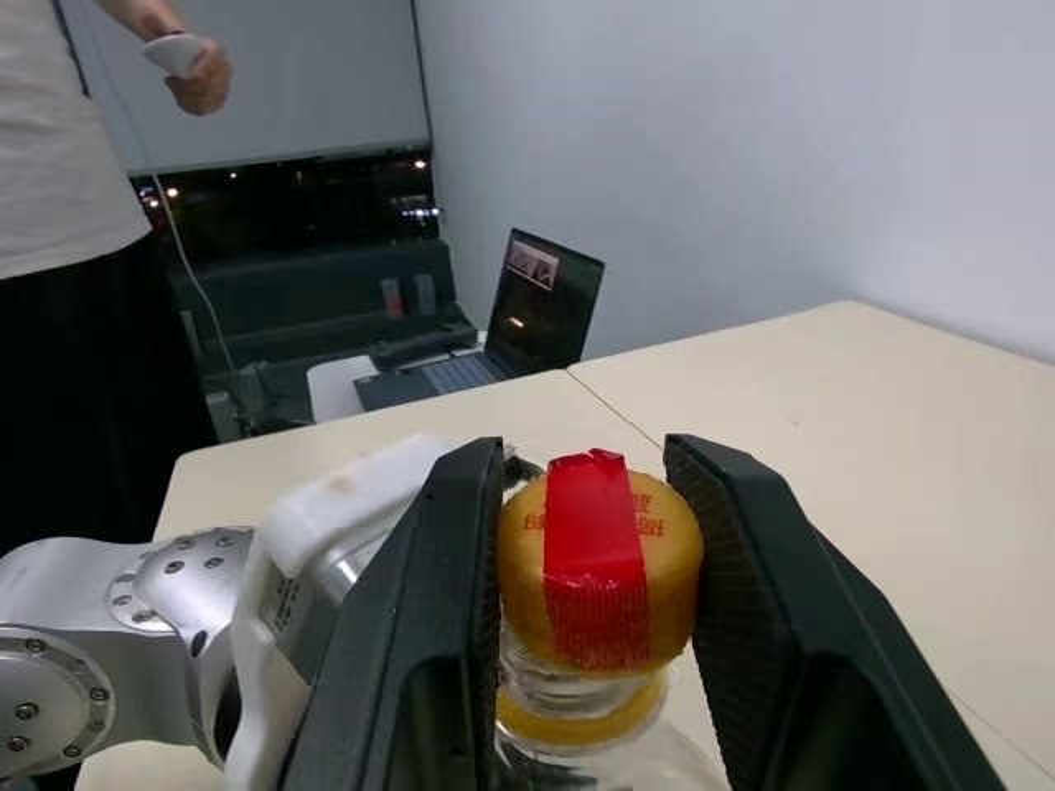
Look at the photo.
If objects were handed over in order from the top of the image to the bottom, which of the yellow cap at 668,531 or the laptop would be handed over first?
the laptop
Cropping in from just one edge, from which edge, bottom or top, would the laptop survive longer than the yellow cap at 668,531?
bottom
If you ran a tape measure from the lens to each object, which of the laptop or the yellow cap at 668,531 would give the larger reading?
the laptop
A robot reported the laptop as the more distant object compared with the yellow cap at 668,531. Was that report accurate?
yes
